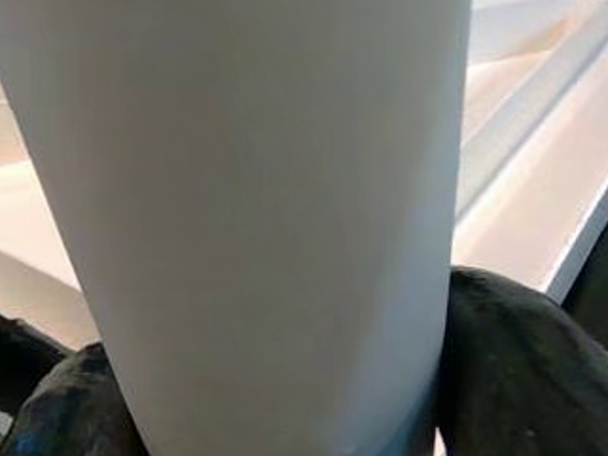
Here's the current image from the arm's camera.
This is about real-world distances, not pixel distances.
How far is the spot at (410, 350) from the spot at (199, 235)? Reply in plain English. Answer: Close to 25 mm.
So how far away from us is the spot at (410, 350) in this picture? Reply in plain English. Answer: The camera is 71 mm from the spot at (410, 350).
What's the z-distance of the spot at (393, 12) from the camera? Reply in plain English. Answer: Depth: 57 mm.
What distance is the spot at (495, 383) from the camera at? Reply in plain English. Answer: Maybe 71 mm.
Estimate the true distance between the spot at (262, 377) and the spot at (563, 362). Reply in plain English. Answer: Around 27 mm, point to point.
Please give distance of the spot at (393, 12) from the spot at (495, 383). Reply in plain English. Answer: Around 35 mm, point to point.
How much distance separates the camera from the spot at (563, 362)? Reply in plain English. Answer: It's roughly 70 mm from the lens.
